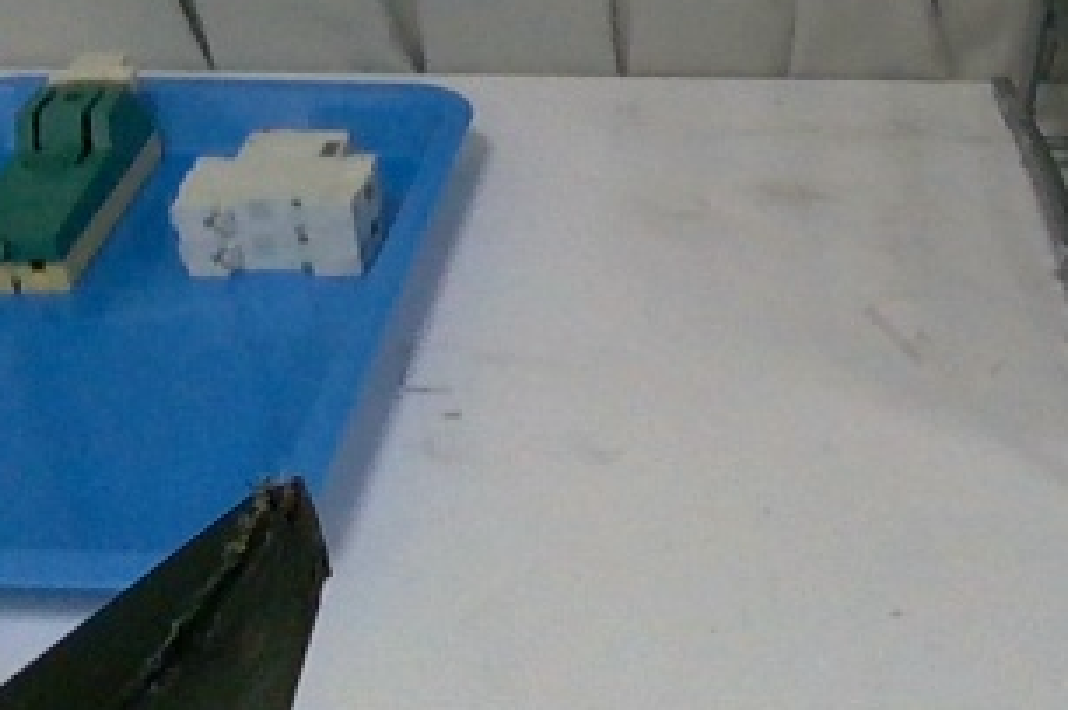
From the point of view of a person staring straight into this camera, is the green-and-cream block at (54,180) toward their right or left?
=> Right
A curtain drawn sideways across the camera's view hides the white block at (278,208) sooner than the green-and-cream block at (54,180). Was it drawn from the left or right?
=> Right
